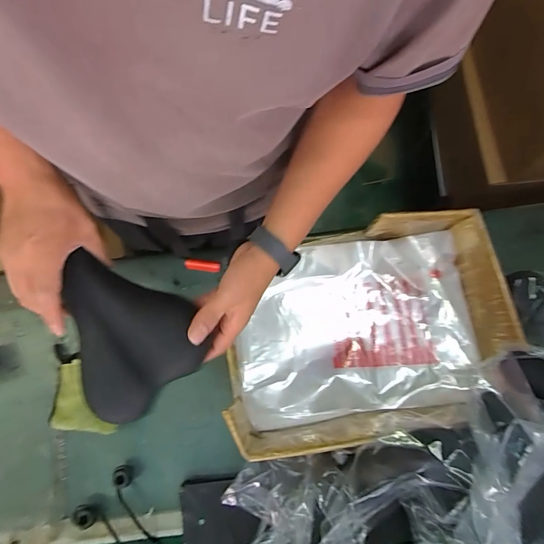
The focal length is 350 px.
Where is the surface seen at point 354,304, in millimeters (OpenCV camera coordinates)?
(154, 61, 649)

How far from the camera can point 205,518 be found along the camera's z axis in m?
0.628

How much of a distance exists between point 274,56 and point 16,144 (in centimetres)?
29.6

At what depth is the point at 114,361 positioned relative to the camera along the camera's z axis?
0.375m

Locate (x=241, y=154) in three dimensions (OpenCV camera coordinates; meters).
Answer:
(-0.030, -0.115, 0.337)

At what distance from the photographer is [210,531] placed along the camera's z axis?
616mm

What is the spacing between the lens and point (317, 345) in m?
0.633

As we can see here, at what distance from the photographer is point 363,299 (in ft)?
2.131

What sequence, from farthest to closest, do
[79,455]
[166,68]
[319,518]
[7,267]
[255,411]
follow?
[79,455]
[255,411]
[319,518]
[7,267]
[166,68]

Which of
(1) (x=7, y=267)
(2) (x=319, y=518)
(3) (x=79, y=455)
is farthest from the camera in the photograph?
(3) (x=79, y=455)

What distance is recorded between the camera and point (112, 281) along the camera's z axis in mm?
411

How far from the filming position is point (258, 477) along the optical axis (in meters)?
0.596

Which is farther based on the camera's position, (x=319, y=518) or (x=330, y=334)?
(x=330, y=334)

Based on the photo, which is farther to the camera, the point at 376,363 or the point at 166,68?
the point at 376,363

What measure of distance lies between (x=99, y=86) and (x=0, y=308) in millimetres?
707

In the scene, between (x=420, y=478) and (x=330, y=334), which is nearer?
(x=420, y=478)

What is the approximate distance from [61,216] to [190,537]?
59.3 centimetres

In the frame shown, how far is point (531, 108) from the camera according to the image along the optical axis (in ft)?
2.707

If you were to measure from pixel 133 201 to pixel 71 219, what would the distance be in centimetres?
8.1

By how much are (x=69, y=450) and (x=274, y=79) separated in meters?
0.749

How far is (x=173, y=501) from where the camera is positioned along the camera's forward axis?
64.8 centimetres

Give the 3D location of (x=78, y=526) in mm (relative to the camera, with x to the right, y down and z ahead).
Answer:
(-349, 457, 623)

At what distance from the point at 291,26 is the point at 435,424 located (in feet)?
1.360
